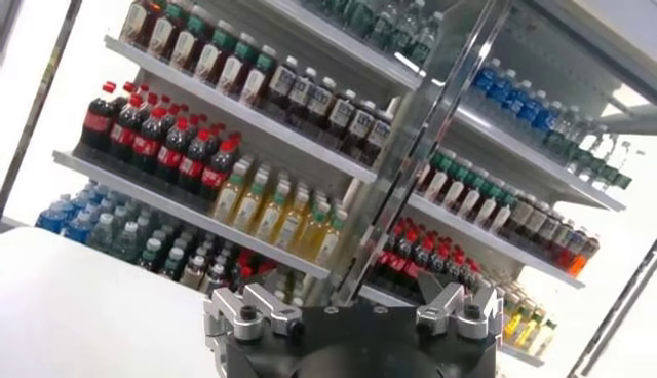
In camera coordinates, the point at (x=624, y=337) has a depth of 234.2 centimeters.
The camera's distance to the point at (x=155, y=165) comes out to 101.9 centimeters.
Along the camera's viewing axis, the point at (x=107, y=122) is 96.8 centimeters out.
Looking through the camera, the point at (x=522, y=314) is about 130.3 centimeters away.
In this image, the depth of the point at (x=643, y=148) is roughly 138.5 centimeters.
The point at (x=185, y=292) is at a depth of 53.3 centimeters.
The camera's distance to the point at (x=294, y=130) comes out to 105.0 centimeters.
